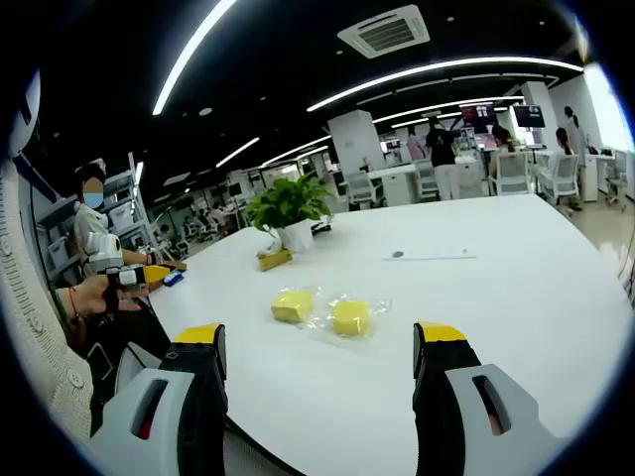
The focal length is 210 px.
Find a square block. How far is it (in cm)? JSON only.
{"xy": [293, 305], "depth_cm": 45.4}
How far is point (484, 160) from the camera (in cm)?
229.7
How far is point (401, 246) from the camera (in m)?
0.660
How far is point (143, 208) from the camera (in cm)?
157.8
